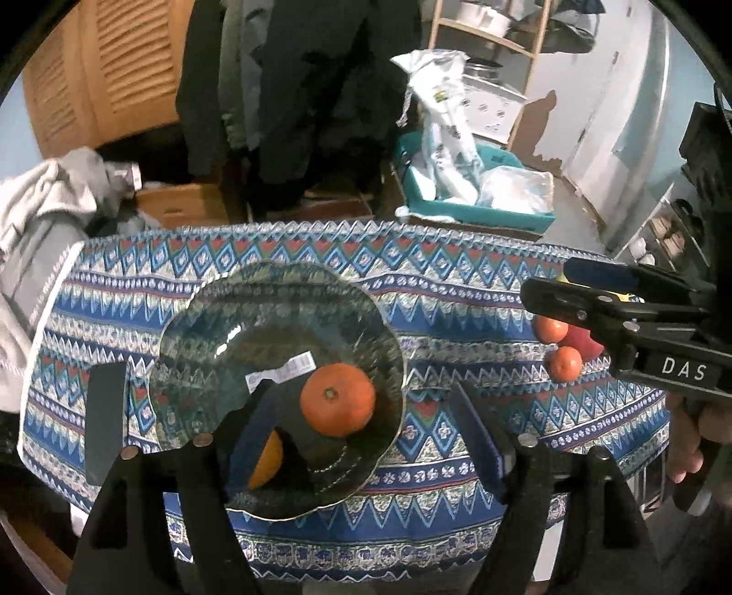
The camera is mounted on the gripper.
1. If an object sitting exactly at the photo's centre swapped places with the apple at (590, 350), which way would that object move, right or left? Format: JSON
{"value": "right"}
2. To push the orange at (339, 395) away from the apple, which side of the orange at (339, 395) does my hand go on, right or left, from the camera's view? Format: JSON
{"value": "right"}
